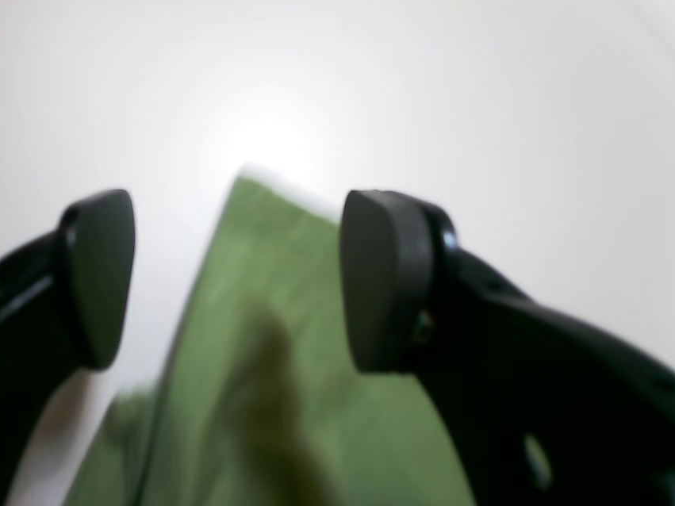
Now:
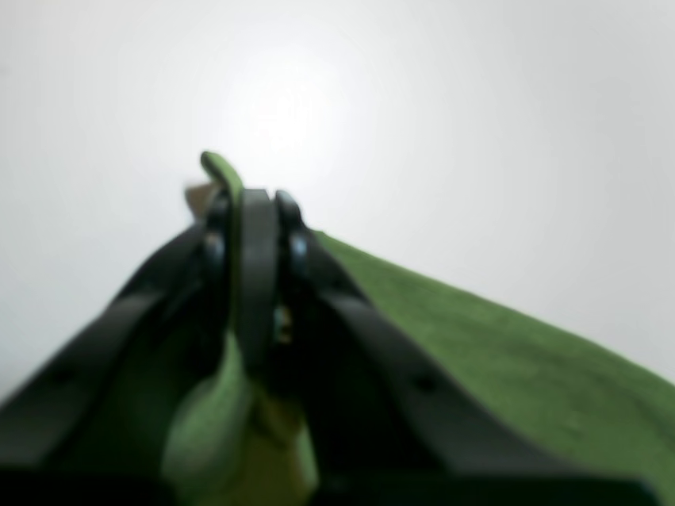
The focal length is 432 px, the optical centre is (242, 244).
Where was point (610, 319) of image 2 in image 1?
[491, 245]
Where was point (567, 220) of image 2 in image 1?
[454, 183]
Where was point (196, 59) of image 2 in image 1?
[203, 92]
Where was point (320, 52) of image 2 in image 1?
[282, 86]
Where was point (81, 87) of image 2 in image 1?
[130, 111]
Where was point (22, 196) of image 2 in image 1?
[94, 179]
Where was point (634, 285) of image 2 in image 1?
[505, 223]
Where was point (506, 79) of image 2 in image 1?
[403, 98]
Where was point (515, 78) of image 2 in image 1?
[409, 98]
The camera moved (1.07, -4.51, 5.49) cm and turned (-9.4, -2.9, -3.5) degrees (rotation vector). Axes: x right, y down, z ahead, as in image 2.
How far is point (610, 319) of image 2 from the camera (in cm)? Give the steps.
Match in image 1: (491, 245)
Lens distortion: small
Without the rotation = (491, 245) rotated by (9.4, 2.9, 3.5) degrees = (526, 189)
Shift in y = 189 - 319 = -130 px
Pixels from centre = 189 - 244 = -55 px
Depth = (focal length × move down - pixels from centre × move ahead) / shift = (432 × (-4.51) - (-55) × 5.49) / (-130) = (-1948.32 - (-301.95)) / (-130) = -1646.37 / (-130) = 12.7 cm
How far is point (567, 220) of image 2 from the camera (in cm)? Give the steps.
Match in image 1: (454, 183)
Lens distortion: small
Without the rotation = (454, 183) rotated by (9.4, 2.9, 3.5) degrees = (496, 120)
Shift in y = 120 - 220 = -100 px
Pixels from centre = 120 - 244 = -124 px
Depth = (focal length × move down - pixels from centre × move ahead) / shift = (432 × (-4.51) - (-124) × 5.49) / (-100) = (-1948.32 - (-680.76)) / (-100) = -1267.56 / (-100) = 12.7 cm
